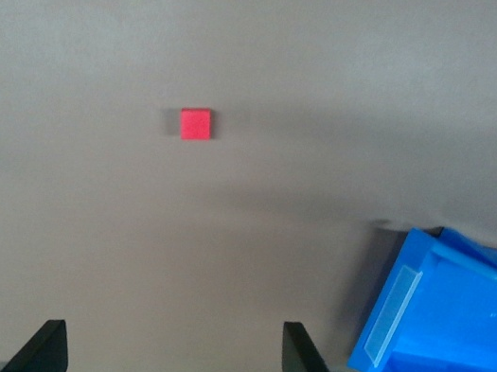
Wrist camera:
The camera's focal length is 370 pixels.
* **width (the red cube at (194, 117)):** 3.6 centimetres
